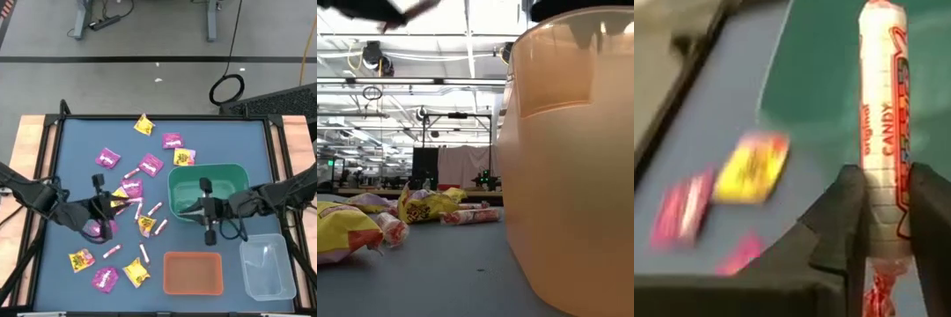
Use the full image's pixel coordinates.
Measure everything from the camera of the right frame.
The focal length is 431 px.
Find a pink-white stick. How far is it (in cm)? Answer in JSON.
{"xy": [882, 127], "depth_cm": 10.4}
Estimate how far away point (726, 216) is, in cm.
44.0
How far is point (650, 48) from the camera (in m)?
3.212
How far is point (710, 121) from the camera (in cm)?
57.0
